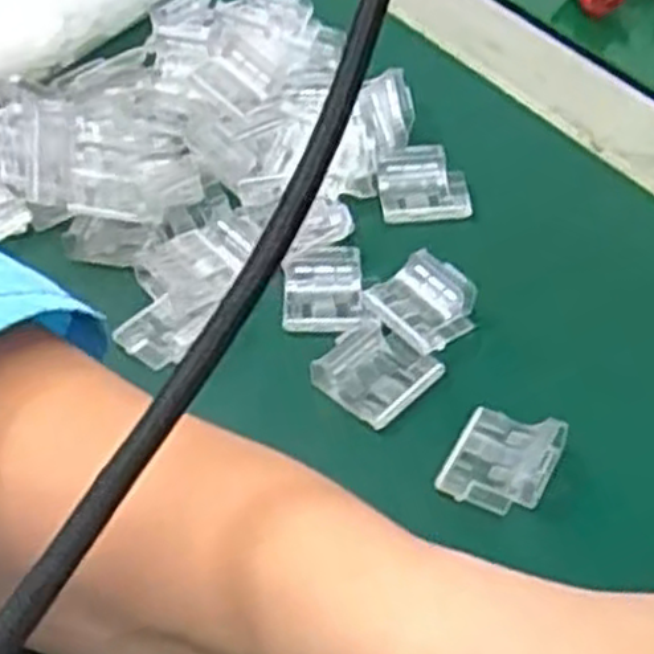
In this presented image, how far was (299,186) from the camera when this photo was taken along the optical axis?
18.3 centimetres

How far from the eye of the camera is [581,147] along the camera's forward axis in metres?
0.351

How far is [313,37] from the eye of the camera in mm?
372

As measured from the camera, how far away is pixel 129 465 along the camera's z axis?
0.163 metres

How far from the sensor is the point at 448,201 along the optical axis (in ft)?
1.079

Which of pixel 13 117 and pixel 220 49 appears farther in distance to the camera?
pixel 220 49

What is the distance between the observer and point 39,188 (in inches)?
12.46

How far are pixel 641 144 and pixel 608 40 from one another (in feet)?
0.321

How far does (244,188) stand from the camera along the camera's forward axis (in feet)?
1.039

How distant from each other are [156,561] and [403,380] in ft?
0.371

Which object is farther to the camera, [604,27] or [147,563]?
[604,27]

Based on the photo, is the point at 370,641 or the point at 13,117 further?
the point at 13,117

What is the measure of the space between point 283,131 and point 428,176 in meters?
0.049

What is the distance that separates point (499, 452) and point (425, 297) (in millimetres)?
56

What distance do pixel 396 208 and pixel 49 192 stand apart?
10.9 cm

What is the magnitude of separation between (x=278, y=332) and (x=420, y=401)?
0.156 feet

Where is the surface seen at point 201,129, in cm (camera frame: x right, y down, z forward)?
(-3.9, -6.2, 32.0)

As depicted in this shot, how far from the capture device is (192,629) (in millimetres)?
181

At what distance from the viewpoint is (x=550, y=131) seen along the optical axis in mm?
358

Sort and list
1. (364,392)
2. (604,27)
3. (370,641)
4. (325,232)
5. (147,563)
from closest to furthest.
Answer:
(370,641), (147,563), (364,392), (325,232), (604,27)

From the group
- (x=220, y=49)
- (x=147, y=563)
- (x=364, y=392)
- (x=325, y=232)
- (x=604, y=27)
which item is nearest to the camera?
(x=147, y=563)

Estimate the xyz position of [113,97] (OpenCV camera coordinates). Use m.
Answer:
(-0.069, -0.075, 0.334)

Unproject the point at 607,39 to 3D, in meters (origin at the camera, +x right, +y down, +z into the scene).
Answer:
(0.120, -0.123, 0.428)
